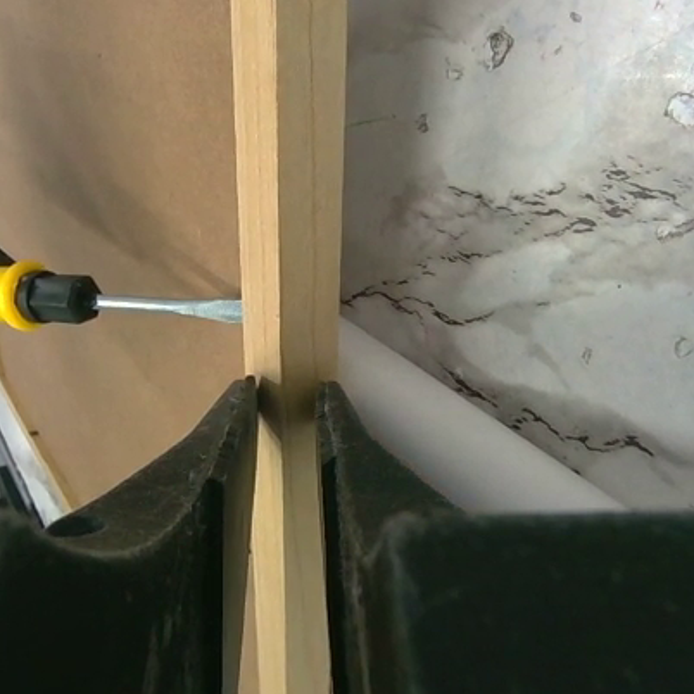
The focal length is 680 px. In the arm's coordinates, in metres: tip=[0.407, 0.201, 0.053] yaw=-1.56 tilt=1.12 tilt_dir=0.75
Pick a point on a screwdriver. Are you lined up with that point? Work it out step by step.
Screwdriver: pixel (21, 296)
Going straight down, the gripper lands at: (362, 379)
Error right in the image ≈ -0.066 m
Error up in the image ≈ 0.019 m
Image right, in the arm's axes = (cos(yaw), sin(yaw)) = (cos(-1.56), sin(-1.56)) = (0.011, -1.000)
Image up, in the arm's axes = (-sin(yaw), cos(yaw)) = (1.000, 0.011)
Move = error right × image right + error up × image up = -0.066 × (0.011, -1.000) + 0.019 × (1.000, 0.011) = (0.018, 0.066) m
Goal = tip + move = (0.407, 0.201) + (0.018, 0.066) = (0.425, 0.267) m
Distance to move = √(0.018² + 0.066²) = 0.068 m
Lined up (within 0.02 m)? 0.068 ≥ 0.02, so no
